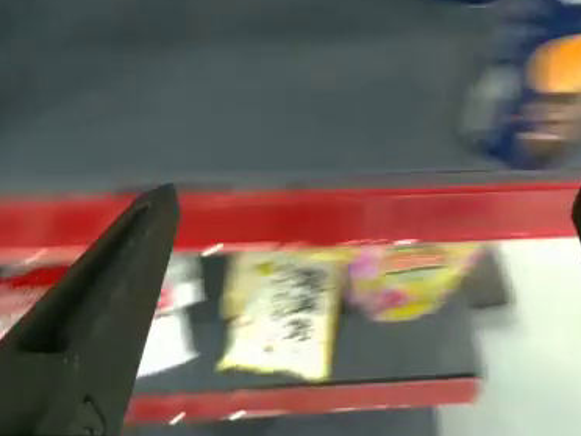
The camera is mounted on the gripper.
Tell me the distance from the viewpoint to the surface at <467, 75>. approximately 35 centimeters
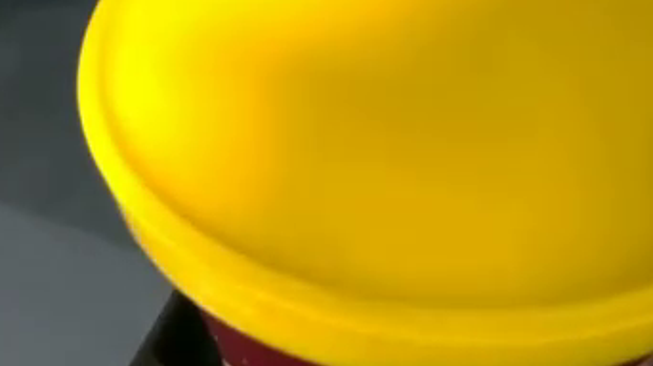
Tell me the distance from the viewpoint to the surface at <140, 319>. approximately 29 centimeters
